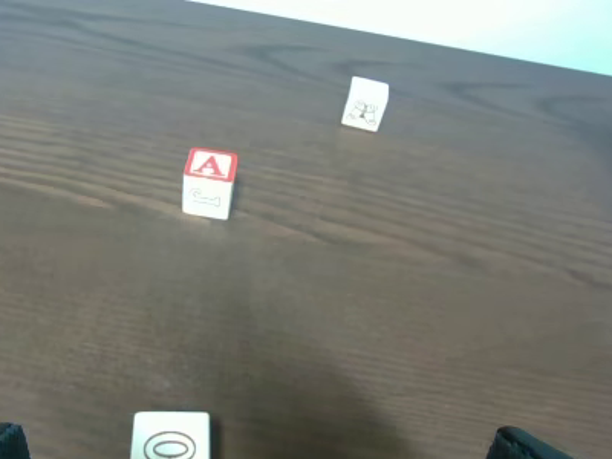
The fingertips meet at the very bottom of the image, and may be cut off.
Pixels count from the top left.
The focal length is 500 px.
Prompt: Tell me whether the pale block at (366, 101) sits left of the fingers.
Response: No.

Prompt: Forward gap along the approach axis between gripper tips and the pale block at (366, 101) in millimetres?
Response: 344 millimeters.

